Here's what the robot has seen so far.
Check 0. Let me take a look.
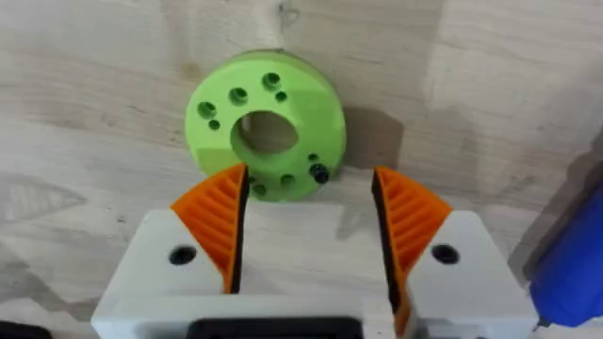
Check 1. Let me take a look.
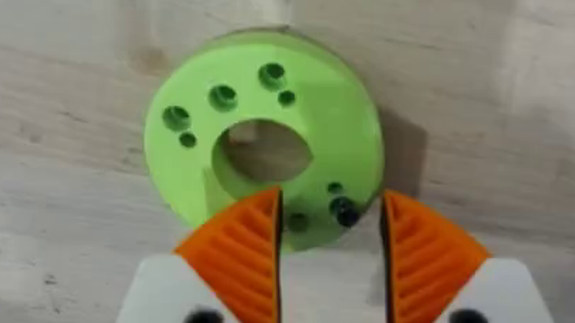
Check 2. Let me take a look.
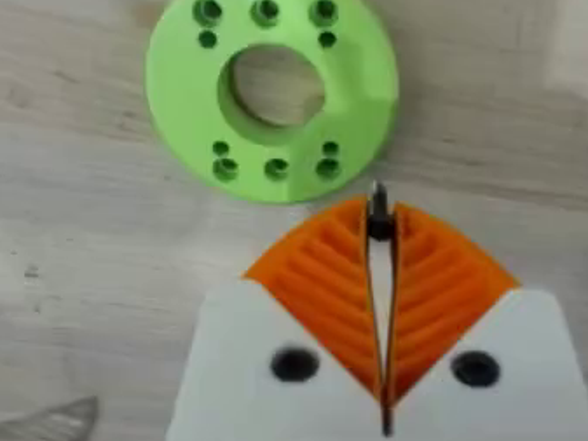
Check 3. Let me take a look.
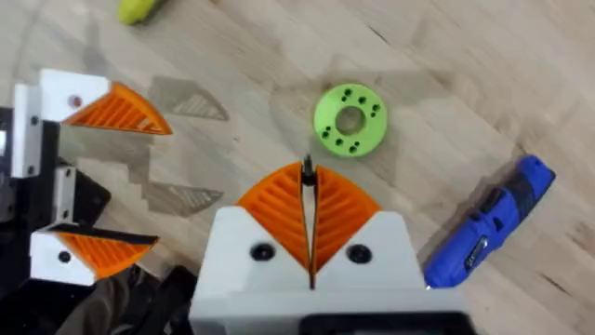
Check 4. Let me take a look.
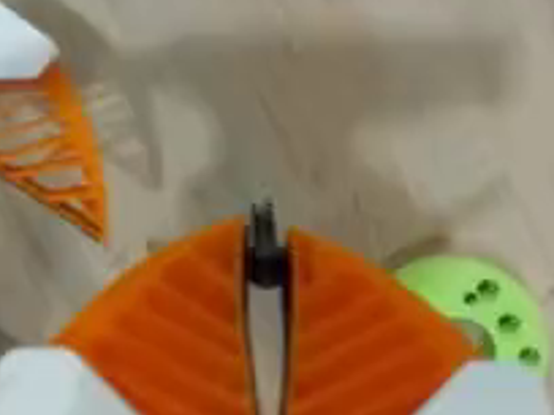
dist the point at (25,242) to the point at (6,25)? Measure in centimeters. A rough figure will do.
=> Around 20 centimetres.
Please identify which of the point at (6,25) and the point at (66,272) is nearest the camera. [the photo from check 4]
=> The point at (6,25).
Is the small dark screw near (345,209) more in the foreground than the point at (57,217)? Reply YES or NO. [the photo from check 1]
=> YES.
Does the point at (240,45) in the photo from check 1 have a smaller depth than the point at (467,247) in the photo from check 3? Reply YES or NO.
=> YES.
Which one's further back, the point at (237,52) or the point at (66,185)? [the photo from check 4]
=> The point at (237,52).
